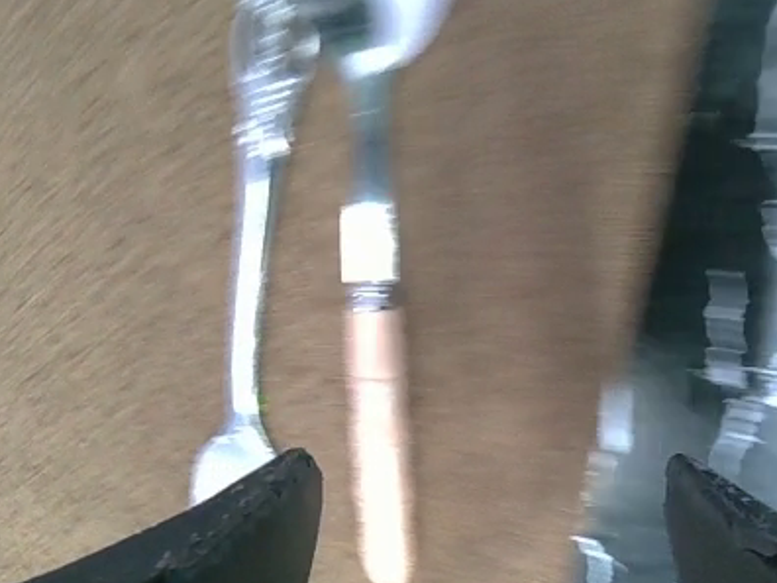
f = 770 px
what's the forward distance to the spoon at (273, 40) from the fingertips along the gripper's axis
No need to be exact.
7 centimetres.
Does the spoon at (273, 40) lie left or right of the jaws?
Left.
